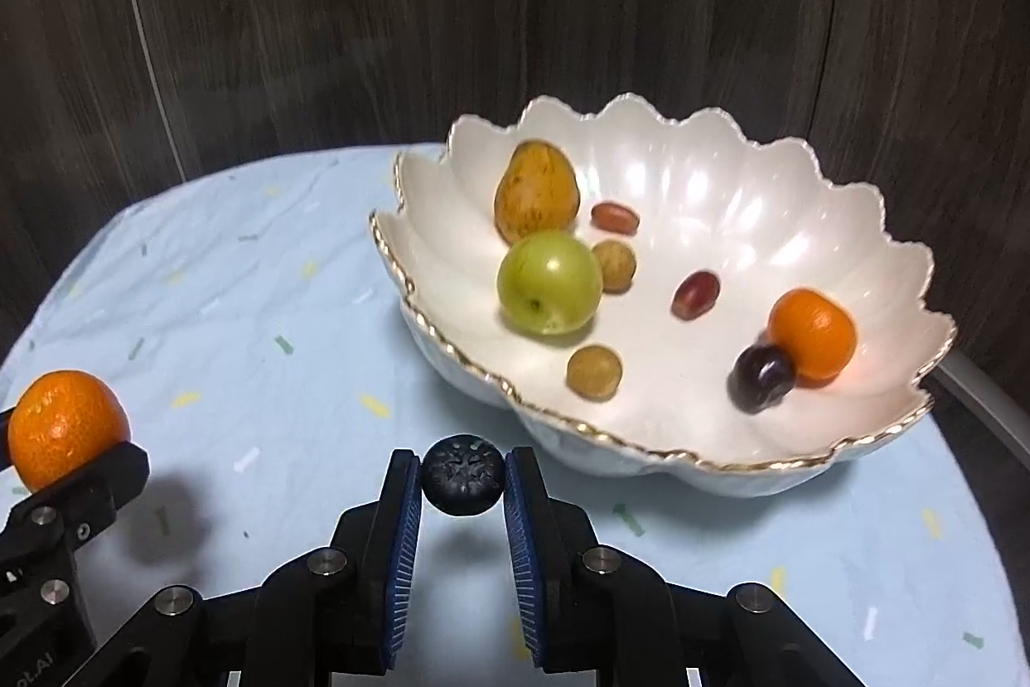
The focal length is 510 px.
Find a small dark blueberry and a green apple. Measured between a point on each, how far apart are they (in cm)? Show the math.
Small dark blueberry: pixel (461, 473), depth: about 11.6 cm
Green apple: pixel (547, 283), depth: about 21.5 cm
Offset across the image: about 6.4 cm
Depth offset = 21.5 - 11.6 = 9.9 cm
Total distance = sqrt(offset across the image^2 + depth offset^2) = sqrt(6.4^2 + 9.9^2) = 11.8 cm
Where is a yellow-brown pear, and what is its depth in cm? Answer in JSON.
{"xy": [534, 191], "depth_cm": 27.0}
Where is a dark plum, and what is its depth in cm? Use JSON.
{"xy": [762, 379], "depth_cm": 18.8}
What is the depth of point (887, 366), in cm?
16.8
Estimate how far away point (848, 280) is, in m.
0.223
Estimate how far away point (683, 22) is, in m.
0.384
